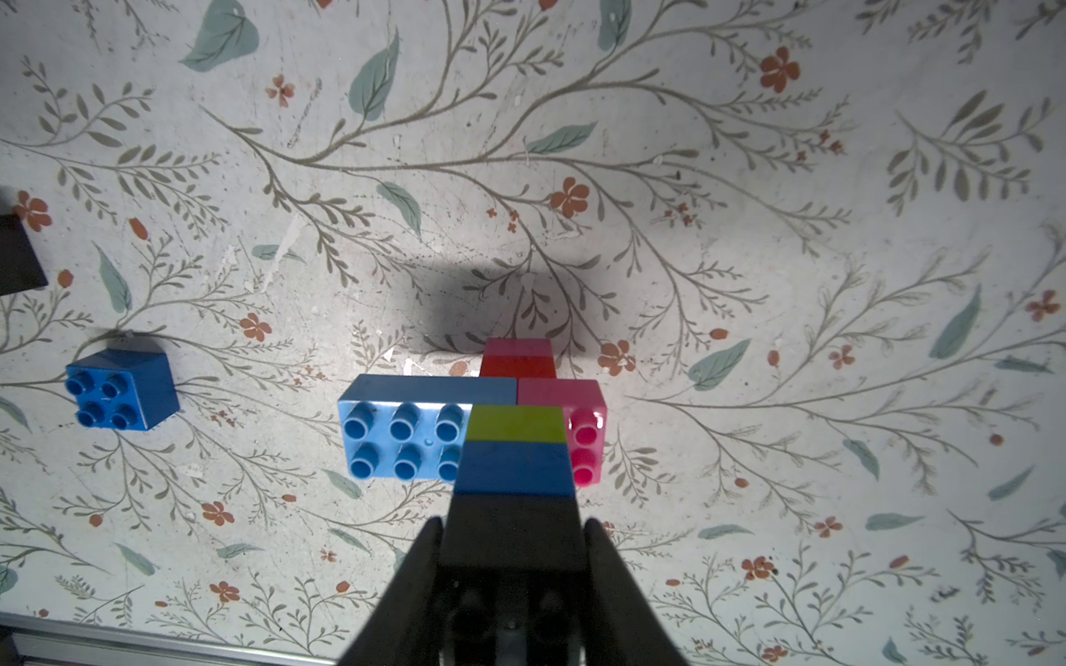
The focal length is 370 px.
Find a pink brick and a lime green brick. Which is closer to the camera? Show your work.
Pink brick: at (501, 345), depth ≈ 17.8 cm
Lime green brick: at (497, 422), depth ≈ 12.1 cm
Depths: 12.1 < 17.8
Closer: lime green brick
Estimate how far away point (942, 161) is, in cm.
15.5
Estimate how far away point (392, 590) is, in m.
0.071
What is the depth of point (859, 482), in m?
0.208
